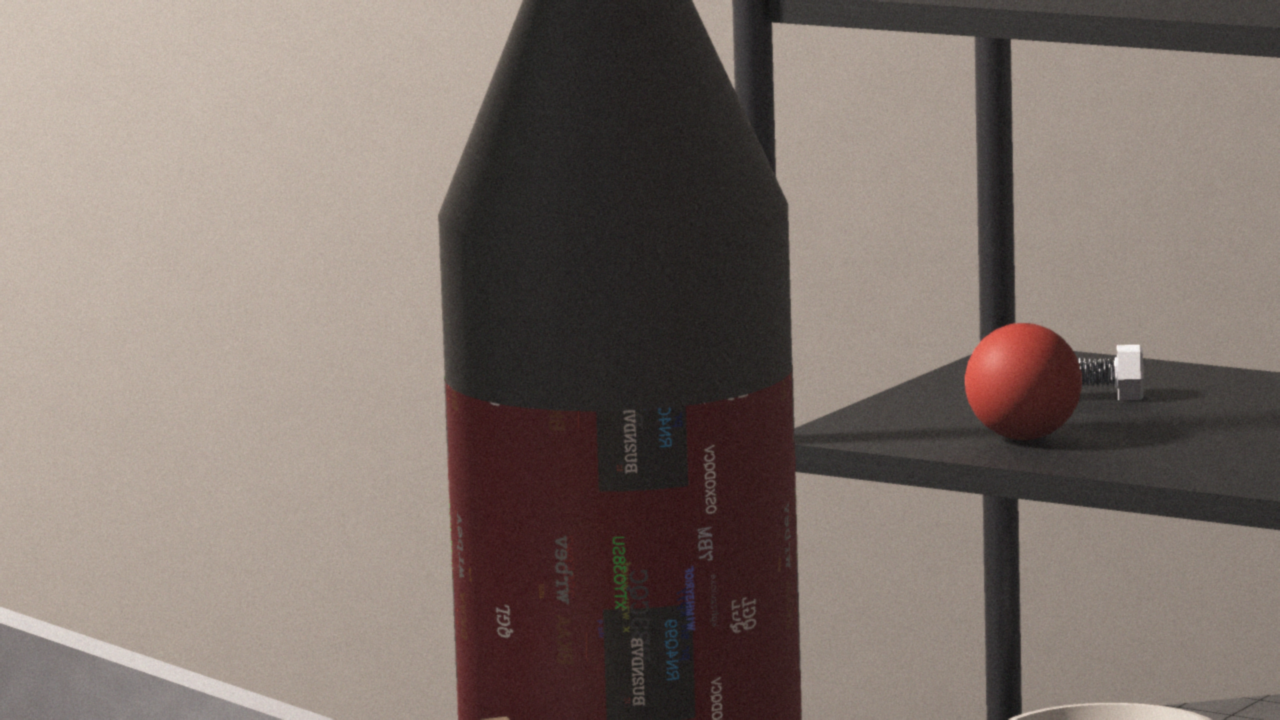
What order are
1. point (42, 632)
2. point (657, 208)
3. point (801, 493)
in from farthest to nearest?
point (801, 493), point (42, 632), point (657, 208)

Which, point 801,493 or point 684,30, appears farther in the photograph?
point 801,493

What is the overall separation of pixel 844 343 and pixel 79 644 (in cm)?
316.8

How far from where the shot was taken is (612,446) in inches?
44.88

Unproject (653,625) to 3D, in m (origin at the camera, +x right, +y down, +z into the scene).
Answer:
(0.003, 0.057, 1.149)

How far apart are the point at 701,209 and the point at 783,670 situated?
0.11 meters

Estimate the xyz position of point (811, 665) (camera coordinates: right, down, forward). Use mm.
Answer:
(142, 253, 4457)

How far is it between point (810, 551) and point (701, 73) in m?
3.30

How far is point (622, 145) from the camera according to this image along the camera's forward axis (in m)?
1.13

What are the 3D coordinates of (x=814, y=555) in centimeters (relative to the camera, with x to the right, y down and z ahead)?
(14.4, 16.1, 443.7)

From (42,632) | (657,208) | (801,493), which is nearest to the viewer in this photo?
(657,208)

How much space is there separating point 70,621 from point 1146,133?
964 millimetres

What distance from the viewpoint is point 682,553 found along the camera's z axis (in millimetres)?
1147

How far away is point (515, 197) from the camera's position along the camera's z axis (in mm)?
1139

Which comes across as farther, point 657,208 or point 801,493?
point 801,493

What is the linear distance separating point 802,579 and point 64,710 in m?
3.20

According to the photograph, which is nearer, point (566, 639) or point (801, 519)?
point (566, 639)

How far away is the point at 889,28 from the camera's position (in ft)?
8.35

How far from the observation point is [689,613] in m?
1.15

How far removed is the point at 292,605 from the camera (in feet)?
14.26

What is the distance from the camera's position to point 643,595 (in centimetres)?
114.7

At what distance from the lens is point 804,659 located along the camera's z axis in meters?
4.45

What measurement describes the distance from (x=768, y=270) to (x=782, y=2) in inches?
56.37
